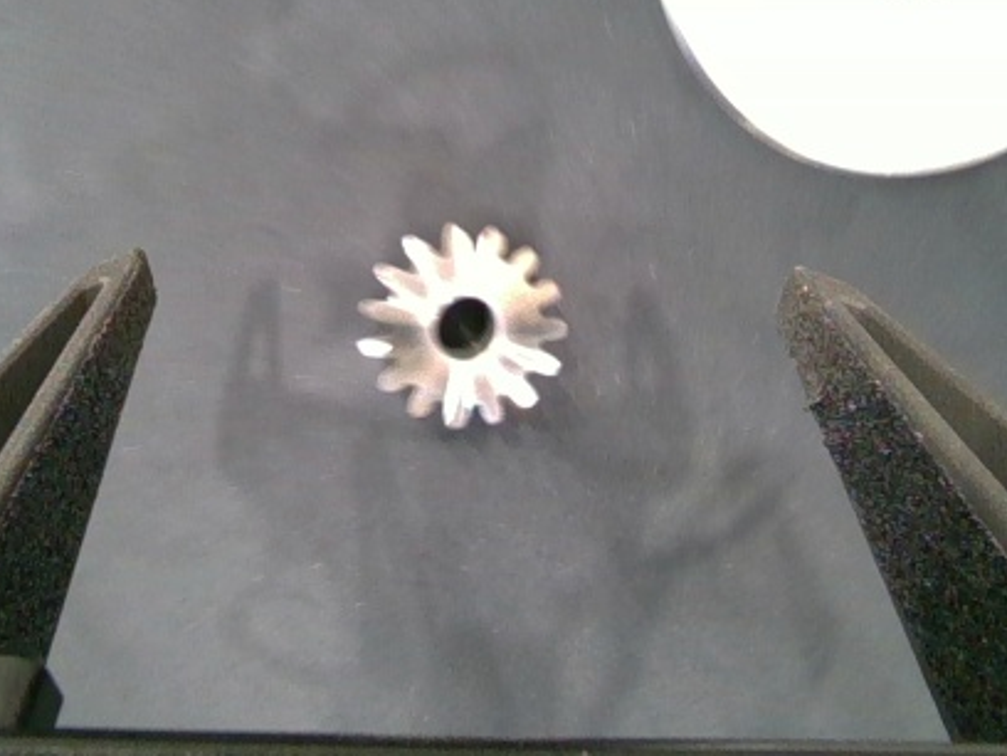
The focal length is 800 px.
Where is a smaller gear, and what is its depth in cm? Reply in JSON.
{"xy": [462, 319], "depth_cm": 20.4}
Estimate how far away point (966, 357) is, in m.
0.228
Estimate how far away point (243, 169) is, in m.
0.224
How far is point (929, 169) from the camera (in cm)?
22.0
